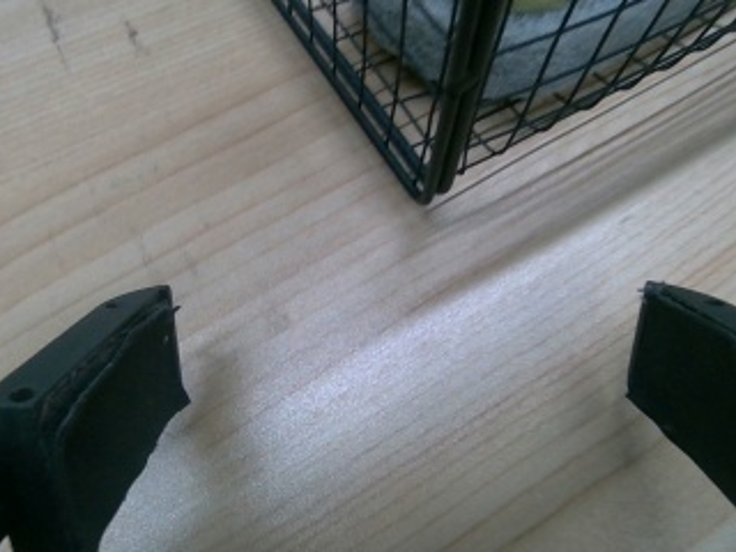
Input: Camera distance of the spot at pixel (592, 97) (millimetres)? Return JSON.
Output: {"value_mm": 134}
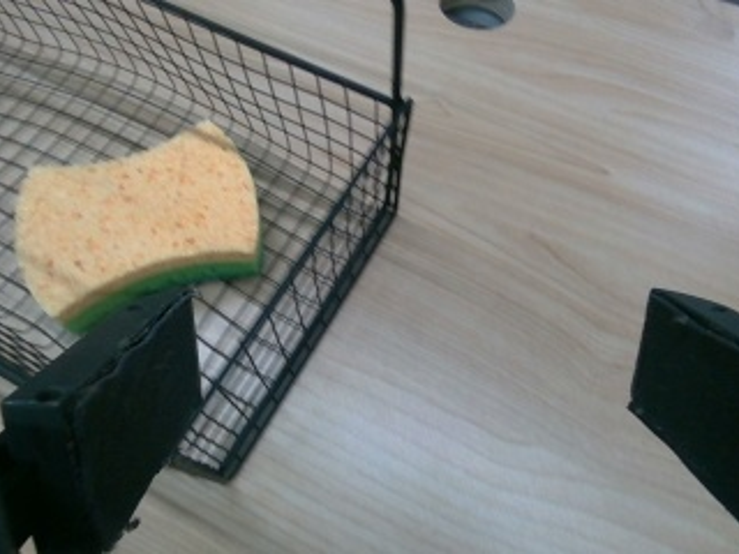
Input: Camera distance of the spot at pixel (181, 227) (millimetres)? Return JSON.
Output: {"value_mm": 221}
